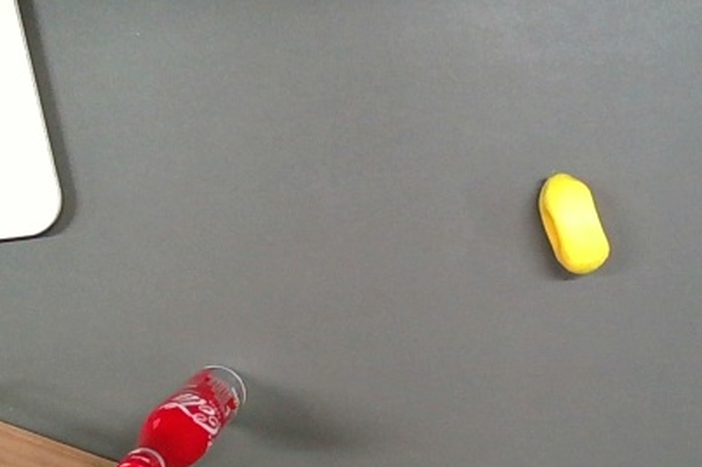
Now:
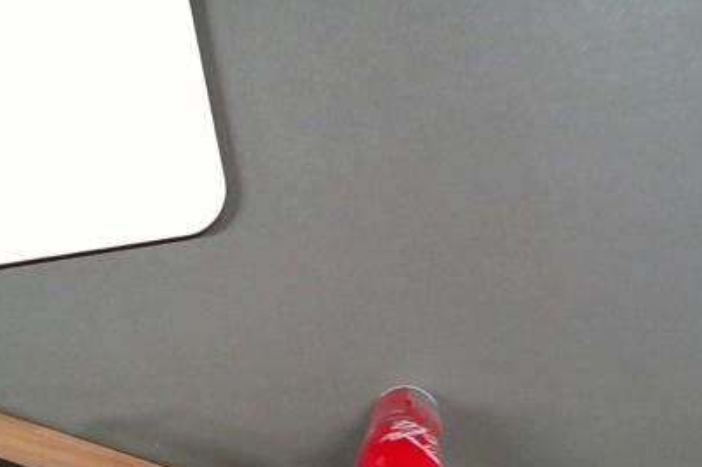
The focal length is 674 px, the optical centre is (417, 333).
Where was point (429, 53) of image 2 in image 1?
[228, 90]
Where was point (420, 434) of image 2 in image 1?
[196, 405]
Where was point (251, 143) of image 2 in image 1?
[83, 161]
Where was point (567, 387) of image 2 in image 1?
[350, 371]
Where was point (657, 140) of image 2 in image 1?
[420, 168]
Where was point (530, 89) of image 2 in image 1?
[312, 123]
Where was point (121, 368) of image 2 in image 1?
out of view
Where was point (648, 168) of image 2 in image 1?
[413, 191]
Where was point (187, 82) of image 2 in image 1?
[27, 108]
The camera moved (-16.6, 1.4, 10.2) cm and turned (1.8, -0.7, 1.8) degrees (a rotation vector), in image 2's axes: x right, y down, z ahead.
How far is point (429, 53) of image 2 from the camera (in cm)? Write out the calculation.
In image 1: (228, 90)
Lens distortion: small
With the camera's turn undone = (228, 90) rotated by (-1.8, 0.7, -1.8) degrees = (232, 120)
Shift in x = 232 - 429 = -197 px
Pixels from centre = 232 - 417 = -185 px
Depth = (focal length · move right - pixels from centre · move ahead) / shift = (674 · (-16.6) - (-185) · 10.2) / (-197) = (-11188.4 - (-1887)) / (-197) = -9301.4 / (-197) = 47.2 cm
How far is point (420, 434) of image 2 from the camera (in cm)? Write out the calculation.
In image 1: (196, 405)
Lens distortion: small
With the camera's turn undone = (196, 405) rotated by (-1.8, 0.7, -1.8) degrees = (207, 433)
Shift in x = 207 - 420 = -213 px
Pixels from centre = 207 - 417 = -210 px
Depth = (focal length · move right - pixels from centre · move ahead) / shift = (674 · (-16.6) - (-210) · 10.2) / (-213) = (-11188.4 - (-2142)) / (-213) = -9046.4 / (-213) = 42.5 cm
